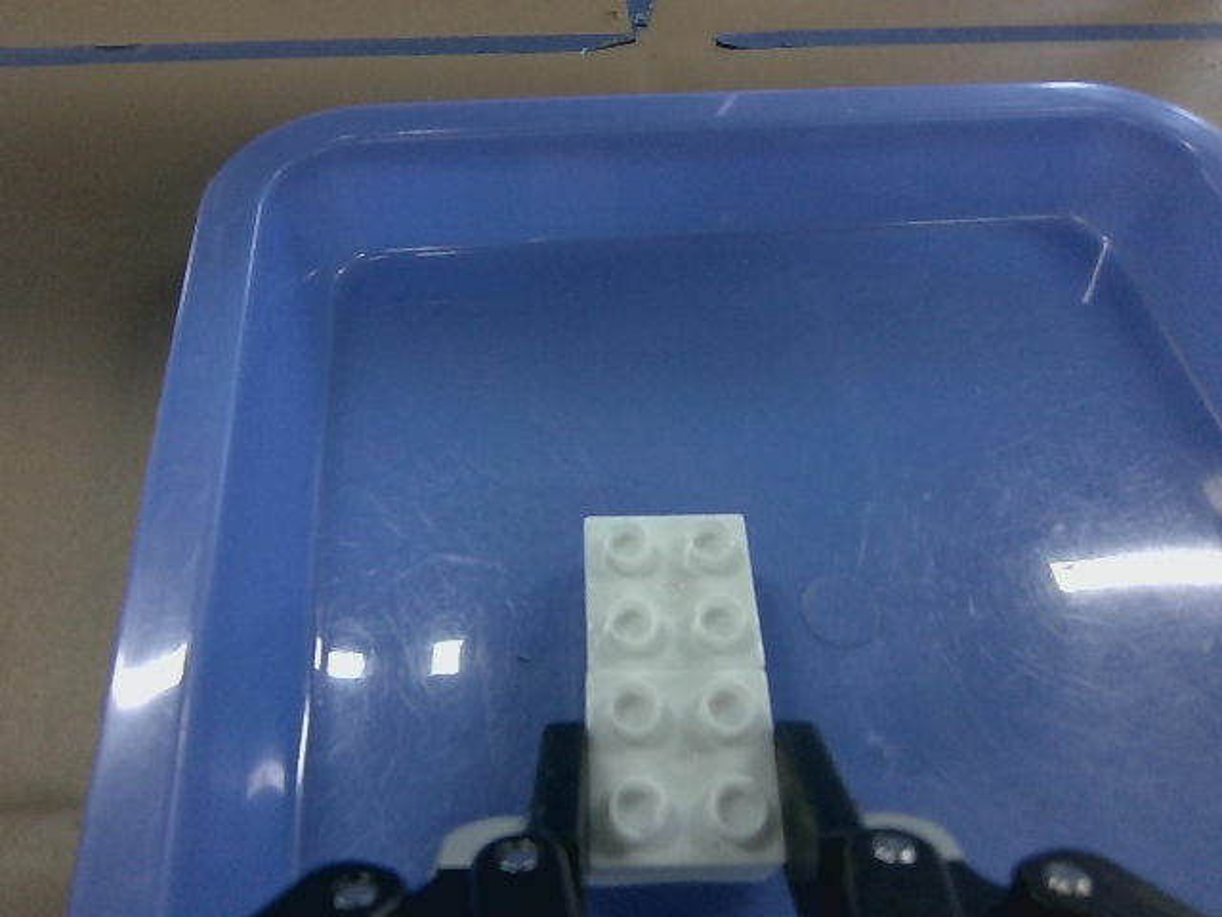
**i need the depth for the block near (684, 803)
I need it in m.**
Approximately 0.143 meters.

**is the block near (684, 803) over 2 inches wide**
No.

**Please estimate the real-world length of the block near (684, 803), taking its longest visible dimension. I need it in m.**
Approximately 0.065 meters.

